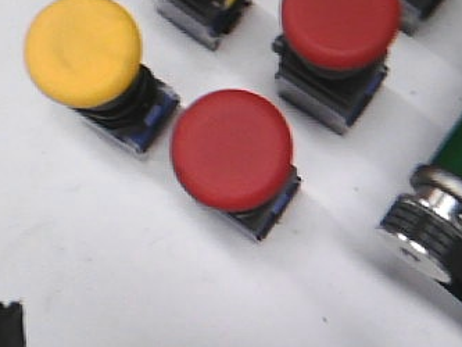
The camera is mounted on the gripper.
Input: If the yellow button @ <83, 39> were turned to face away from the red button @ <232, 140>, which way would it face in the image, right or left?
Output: Left
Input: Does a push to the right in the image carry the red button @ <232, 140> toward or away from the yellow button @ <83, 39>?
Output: Away from
